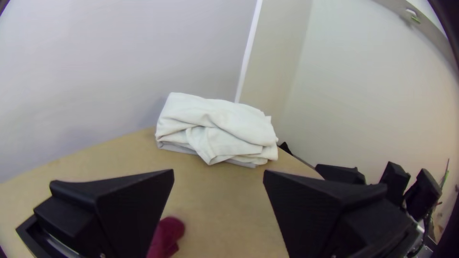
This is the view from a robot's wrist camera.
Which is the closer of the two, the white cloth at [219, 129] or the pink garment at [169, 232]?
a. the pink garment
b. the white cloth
a
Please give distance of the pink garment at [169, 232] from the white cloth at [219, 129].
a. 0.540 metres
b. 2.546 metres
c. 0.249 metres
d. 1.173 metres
c
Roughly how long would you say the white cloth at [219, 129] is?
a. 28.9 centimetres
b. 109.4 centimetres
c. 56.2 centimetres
a
